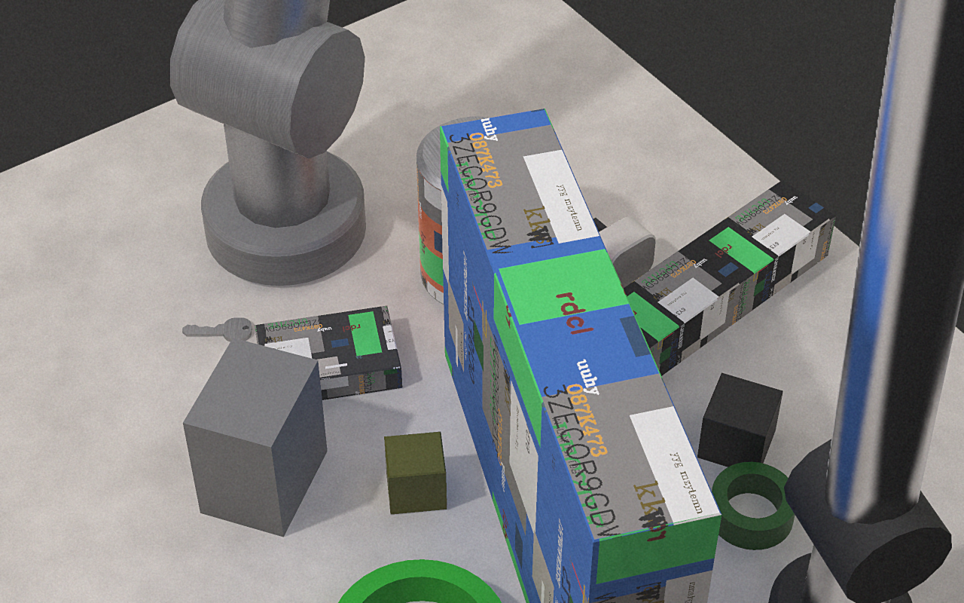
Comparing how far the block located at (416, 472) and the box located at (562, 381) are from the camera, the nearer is the box.
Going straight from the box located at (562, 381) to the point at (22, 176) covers 21.3 in.
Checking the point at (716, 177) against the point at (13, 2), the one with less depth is the point at (716, 177).
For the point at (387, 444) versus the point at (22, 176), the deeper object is the point at (22, 176).
